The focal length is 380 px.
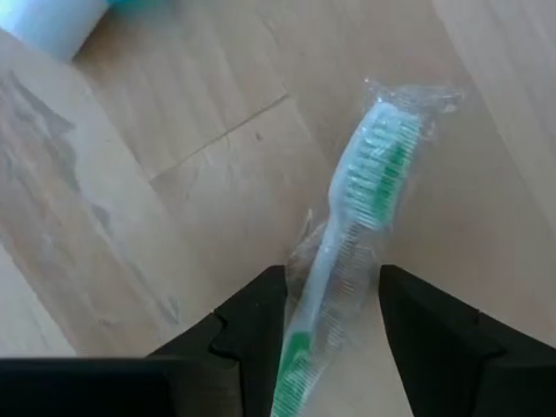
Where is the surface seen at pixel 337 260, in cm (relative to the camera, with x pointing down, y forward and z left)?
(1.4, 10.4, -1.7)

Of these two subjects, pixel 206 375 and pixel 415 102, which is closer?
pixel 206 375

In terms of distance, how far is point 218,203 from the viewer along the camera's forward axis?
10.3 cm

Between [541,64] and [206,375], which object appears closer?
[206,375]

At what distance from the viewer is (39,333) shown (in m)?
0.107

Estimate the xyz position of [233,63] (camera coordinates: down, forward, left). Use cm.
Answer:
(-3.8, 10.0, 1.2)

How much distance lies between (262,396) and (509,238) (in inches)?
3.14

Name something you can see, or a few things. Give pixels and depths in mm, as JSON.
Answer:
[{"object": "wrapped green-bristled toothbrush", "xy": [367, 198], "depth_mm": 100}]

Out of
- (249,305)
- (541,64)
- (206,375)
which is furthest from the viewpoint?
(541,64)

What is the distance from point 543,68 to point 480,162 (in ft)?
0.100

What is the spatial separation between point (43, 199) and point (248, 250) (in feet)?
0.188

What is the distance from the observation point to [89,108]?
10.2 cm

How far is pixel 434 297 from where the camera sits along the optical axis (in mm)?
80

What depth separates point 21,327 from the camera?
0.107 metres

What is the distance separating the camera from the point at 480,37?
0.098m

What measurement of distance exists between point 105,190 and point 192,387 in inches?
3.03

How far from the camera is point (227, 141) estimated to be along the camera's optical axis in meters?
0.102

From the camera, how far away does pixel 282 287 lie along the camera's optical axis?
3.67 inches
